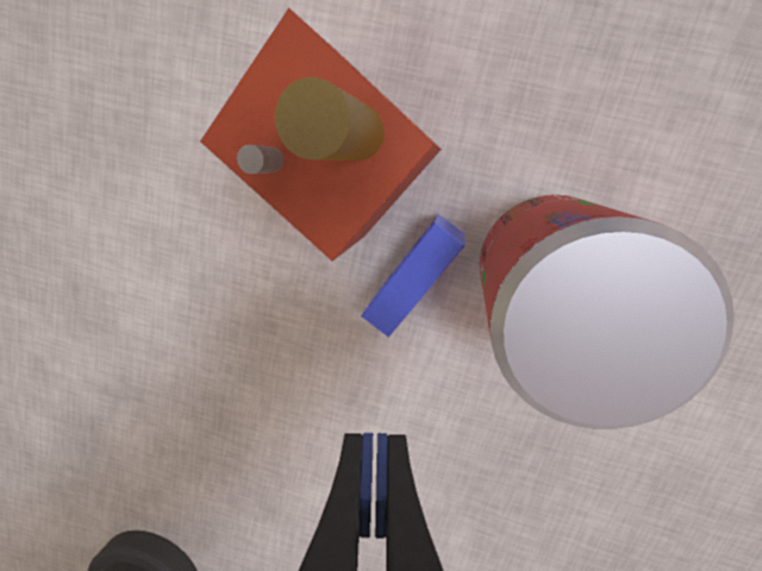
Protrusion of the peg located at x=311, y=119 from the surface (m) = 0.058
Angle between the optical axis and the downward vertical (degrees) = 18
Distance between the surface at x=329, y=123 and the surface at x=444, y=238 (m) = 0.105
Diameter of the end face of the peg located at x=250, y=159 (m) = 0.011
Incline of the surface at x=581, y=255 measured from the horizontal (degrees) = 0
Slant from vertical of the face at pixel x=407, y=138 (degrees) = 90
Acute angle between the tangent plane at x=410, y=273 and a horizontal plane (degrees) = 0
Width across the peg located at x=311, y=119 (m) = 0.022
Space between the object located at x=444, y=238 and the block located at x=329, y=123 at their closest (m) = 0.022
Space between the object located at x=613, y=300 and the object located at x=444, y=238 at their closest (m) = 0.011
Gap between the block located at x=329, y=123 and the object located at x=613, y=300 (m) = 0.048
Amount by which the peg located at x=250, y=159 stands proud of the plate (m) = 0.021
